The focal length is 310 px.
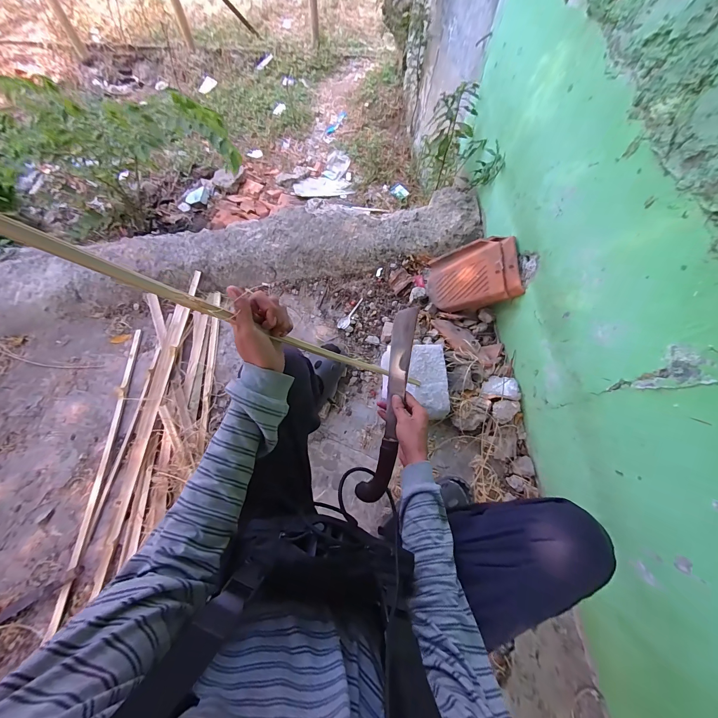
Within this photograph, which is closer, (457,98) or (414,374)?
(414,374)

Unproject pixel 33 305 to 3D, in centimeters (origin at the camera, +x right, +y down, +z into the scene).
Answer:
(-113.9, -18.9, 109.6)

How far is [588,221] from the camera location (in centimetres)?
69.6

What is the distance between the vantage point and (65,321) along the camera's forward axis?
1128 millimetres

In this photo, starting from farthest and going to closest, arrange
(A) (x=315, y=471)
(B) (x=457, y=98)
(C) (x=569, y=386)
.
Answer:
(B) (x=457, y=98)
(A) (x=315, y=471)
(C) (x=569, y=386)

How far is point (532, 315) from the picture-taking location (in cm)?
89.9

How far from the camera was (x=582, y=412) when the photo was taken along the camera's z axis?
2.396 feet

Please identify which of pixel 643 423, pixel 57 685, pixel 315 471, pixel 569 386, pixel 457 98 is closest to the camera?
pixel 57 685

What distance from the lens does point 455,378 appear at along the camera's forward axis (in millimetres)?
1022

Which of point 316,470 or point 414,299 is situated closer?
point 316,470

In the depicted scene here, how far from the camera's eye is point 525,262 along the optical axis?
926 mm

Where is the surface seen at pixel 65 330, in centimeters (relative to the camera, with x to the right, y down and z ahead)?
(-106.0, -10.2, 113.0)

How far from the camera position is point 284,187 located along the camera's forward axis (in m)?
1.942

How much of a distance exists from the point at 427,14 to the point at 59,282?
2046 millimetres

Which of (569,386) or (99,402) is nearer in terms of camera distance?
(569,386)

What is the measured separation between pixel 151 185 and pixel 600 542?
8.459ft

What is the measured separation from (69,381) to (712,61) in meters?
1.687

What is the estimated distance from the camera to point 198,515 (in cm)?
39.0

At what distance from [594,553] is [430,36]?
7.314 feet

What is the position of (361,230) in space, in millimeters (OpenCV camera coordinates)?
(9, -498, 1213)

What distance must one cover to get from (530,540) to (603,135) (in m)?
0.783

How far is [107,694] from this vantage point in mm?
251

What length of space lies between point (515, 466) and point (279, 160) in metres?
2.240
